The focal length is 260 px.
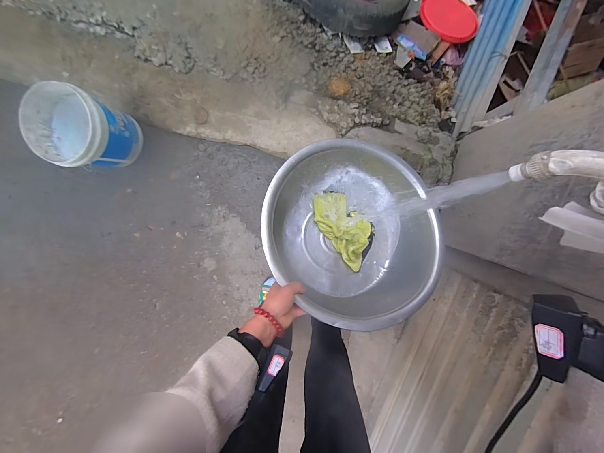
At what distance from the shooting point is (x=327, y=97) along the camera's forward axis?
1069 millimetres

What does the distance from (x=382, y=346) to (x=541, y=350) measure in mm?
891

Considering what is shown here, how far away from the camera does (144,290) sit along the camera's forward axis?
114.0cm

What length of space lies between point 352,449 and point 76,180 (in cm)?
145.4

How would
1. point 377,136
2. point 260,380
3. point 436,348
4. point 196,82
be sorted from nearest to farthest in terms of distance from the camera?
1. point 260,380
2. point 436,348
3. point 377,136
4. point 196,82

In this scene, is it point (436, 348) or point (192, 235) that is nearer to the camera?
point (436, 348)

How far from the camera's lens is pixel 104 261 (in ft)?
3.88

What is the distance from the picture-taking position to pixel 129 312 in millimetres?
1171

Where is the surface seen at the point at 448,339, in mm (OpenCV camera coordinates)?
(421, 327, 759)

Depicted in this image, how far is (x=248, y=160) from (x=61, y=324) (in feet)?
3.80

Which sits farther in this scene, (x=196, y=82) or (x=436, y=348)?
(x=196, y=82)

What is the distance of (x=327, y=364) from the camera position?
0.67m

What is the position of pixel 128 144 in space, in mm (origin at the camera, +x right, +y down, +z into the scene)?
(-703, -334, 1065)

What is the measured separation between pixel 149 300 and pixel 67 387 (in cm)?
64.2

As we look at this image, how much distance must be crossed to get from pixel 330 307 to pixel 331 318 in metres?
0.15

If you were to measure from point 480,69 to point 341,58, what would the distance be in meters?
0.59

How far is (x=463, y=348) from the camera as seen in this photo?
0.69 metres

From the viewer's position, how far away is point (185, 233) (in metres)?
1.13

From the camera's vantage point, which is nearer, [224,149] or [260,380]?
[260,380]

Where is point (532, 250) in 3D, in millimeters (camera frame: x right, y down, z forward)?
(457, 48, 522)

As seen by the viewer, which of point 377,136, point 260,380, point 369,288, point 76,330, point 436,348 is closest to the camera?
point 260,380

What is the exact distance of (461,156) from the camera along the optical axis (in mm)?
954

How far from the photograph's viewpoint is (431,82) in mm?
1246
